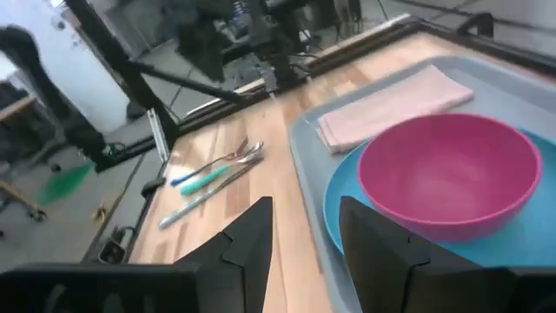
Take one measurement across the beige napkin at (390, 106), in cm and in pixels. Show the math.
True size ≈ 24.1 cm
Edge pixels: (321, 135), (453, 81)
Size in the image = √((453 − 321)² + (135 − 81)²) = 143 px
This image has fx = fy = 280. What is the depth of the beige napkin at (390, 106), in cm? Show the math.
Depth = focal length × true size / size in the image = 280 × 24.1 / 143 = 47.2 cm
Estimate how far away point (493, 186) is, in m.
0.277
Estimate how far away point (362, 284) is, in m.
0.083
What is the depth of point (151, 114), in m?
0.761
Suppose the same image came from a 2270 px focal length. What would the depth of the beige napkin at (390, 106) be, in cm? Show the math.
Depth = focal length × true size / size in the image = 2270 × 24.1 / 143 = 382.6 cm
